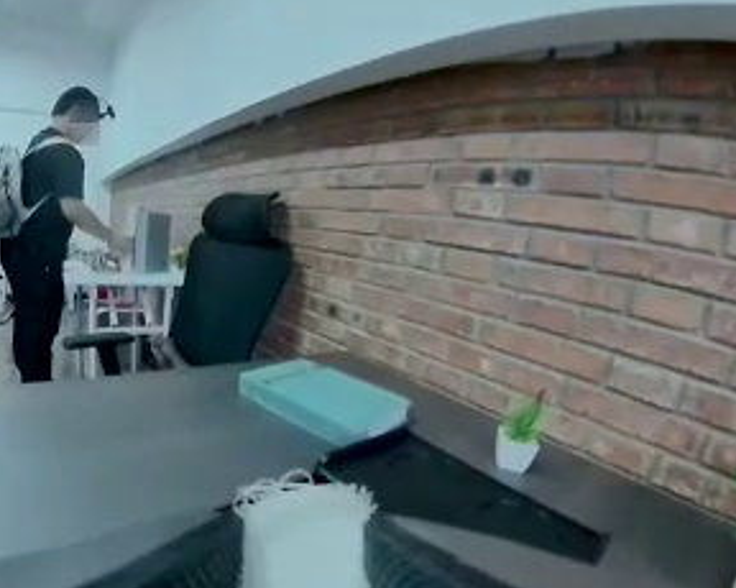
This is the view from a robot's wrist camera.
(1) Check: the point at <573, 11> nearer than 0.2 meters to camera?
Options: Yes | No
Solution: No
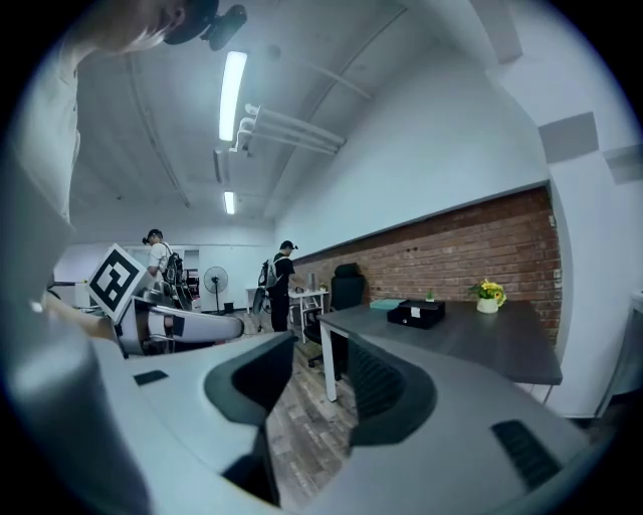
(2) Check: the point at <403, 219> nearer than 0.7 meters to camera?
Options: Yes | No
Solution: No
